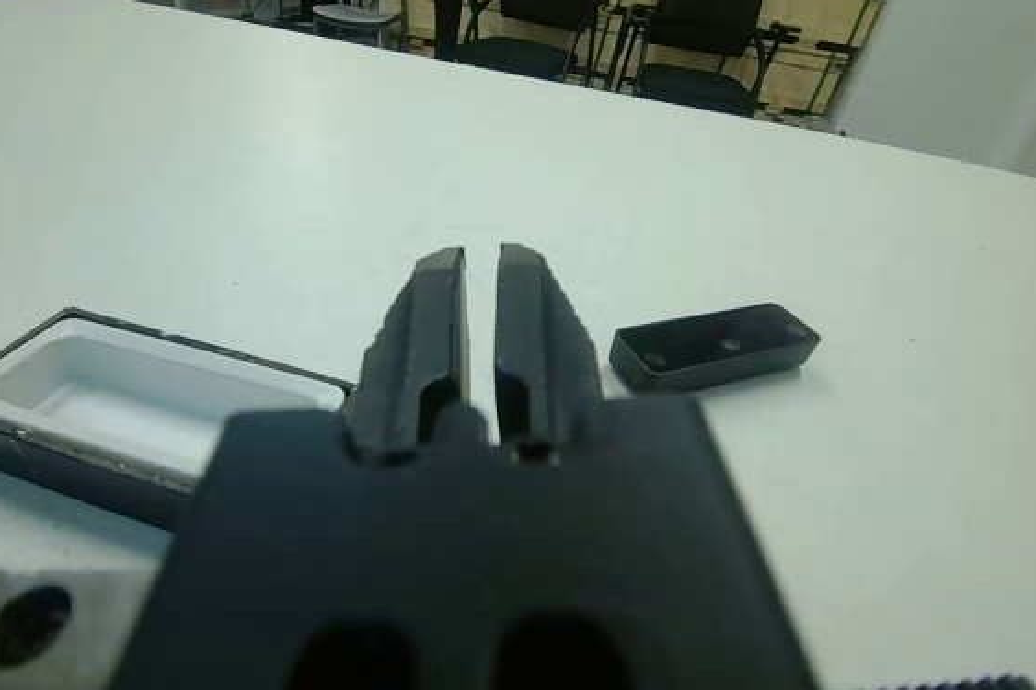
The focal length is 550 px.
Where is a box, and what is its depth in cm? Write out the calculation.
Location: (98, 407)
Edge pixels: (110, 507), (158, 332)
Size in pixels = sqrt((158 - 110)^2 + (507 - 332)^2) = 181 px
Physical size: about 5.3 cm
Depth = focal length * physical size / size in pixels = 550 * 5.3 / 181 = 16.1 cm
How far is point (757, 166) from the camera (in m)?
0.46
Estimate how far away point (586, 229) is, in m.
0.33
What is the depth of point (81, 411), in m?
0.16
